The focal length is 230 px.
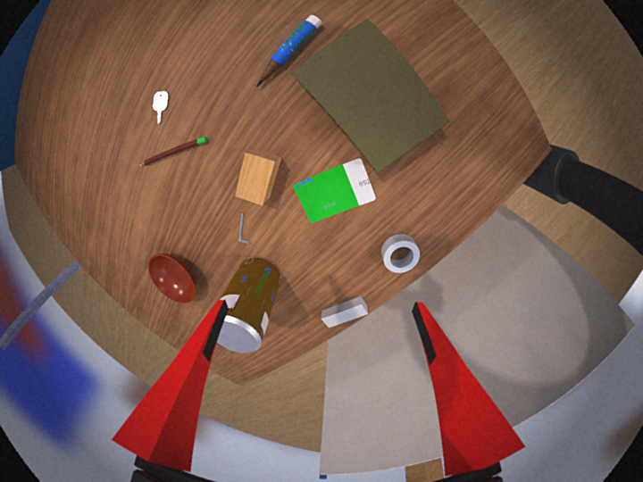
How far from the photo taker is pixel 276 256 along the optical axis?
0.317 m

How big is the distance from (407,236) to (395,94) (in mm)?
175

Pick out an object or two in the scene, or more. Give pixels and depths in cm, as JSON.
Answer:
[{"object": "hex key", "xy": [240, 229], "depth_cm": 29.7}, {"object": "can", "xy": [249, 304], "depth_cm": 23.8}, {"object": "box", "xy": [371, 94], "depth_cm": 17.9}, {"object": "block", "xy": [257, 176], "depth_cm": 23.2}, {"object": "card", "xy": [335, 190], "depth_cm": 26.6}, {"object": "marker", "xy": [291, 45], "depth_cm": 17.6}]

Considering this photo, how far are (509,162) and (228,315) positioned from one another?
0.394 metres

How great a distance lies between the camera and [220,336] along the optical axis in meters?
0.228

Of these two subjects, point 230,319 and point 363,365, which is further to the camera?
point 363,365

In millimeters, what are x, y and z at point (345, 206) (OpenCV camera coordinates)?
(29, -41, 275)

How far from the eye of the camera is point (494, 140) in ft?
0.706

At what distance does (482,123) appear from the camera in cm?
20.8

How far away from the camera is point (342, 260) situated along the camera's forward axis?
0.313 meters

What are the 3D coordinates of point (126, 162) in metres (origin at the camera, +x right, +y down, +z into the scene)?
(-0.306, -0.124, 0.255)

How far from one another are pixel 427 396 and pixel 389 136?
58.8 centimetres

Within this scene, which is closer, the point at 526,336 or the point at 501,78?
the point at 501,78

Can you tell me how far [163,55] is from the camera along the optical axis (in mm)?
182

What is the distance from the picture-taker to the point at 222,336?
22.8 centimetres

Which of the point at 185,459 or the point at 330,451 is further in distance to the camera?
the point at 330,451

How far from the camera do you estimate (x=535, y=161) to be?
216 mm

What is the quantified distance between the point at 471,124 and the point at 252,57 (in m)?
0.267
